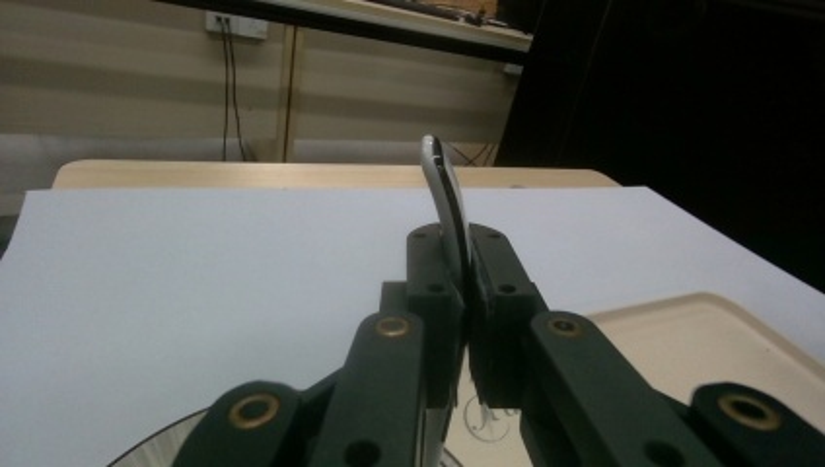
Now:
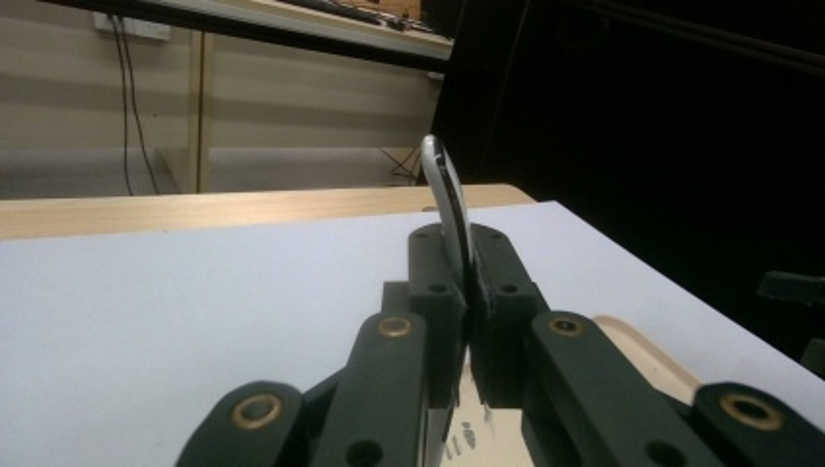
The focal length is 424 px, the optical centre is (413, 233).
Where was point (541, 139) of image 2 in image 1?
[624, 131]
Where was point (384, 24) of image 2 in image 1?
[462, 19]
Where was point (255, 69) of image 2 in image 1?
[340, 65]
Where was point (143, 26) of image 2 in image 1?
[245, 26]
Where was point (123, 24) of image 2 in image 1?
[229, 25]
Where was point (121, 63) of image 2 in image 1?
[226, 61]
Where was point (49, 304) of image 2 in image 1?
[200, 239]
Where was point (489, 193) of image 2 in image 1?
[571, 178]
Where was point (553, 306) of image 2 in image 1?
[649, 281]
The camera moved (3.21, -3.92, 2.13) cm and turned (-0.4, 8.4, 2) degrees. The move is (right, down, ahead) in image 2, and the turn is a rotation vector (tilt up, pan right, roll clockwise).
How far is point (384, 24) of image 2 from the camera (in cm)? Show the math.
Same point in image 1: (462, 19)
Lens distortion: small
With the camera's turn undone = (462, 19) rotated by (0.4, -8.4, -2) degrees = (392, 16)
Disparity in x = 392 - 384 = 8 px, too small to triangulate
Depth by eye ≈ 160.4 cm
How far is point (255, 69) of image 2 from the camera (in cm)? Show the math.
Same point in image 1: (340, 65)
Lens distortion: small
With the camera's turn undone = (340, 65) rotated by (0.4, -8.4, -2) degrees = (267, 59)
Disparity in x = 267 - 255 = 12 px
Pixels from centre = 267 - 413 = -146 px
Depth = (focal length · move right - pixels from centre · move ahead) / disparity = (424 · 3.21 - (-146) · 2.13) / 12 = (1361.04 - (-310.98)) / 12 = 1672.02 / 12 = 139.3 cm
